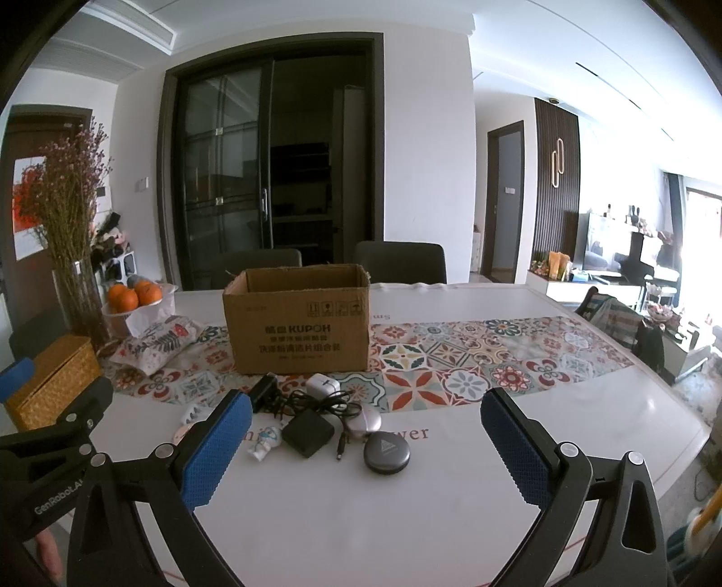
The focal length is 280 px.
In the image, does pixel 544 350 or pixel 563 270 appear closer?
pixel 544 350

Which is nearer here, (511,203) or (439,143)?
(439,143)

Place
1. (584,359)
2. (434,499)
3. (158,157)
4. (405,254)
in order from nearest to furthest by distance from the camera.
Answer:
(434,499) → (584,359) → (405,254) → (158,157)

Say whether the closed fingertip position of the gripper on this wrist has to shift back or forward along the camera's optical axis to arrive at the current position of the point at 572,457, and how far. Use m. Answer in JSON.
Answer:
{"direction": "back", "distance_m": 0.073}

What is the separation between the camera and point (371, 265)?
106.7cm

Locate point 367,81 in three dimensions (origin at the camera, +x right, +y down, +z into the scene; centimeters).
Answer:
(1.7, -150.9, 137.2)

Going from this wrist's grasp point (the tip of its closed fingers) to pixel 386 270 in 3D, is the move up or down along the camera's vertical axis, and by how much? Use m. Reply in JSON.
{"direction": "up", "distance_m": 0.193}

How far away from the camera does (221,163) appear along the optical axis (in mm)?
1482

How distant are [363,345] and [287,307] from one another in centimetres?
13.2

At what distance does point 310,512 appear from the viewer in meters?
0.226

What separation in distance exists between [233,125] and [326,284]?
1.659 m

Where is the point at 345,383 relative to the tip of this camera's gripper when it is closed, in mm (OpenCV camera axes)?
(-33, 79, 305)

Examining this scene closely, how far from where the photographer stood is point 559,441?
0.285m

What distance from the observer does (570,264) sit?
2223 millimetres

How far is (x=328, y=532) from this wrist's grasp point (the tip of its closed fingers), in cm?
19.7

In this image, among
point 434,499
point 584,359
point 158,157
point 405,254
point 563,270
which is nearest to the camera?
point 434,499

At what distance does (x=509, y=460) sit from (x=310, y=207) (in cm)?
189.8

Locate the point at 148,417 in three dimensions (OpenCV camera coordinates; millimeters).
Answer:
(-341, 168, 315)

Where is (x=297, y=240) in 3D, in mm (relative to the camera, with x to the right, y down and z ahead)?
(-471, -484, 1844)

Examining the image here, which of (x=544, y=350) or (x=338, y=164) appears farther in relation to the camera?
(x=338, y=164)

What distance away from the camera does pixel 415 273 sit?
1055mm

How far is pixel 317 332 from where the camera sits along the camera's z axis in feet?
1.358

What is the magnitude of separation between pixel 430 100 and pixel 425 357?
63.88 inches

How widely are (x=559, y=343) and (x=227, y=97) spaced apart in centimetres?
218.4

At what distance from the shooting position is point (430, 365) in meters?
0.479

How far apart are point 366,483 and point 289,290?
0.375 meters

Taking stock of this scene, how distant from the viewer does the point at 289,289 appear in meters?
0.522
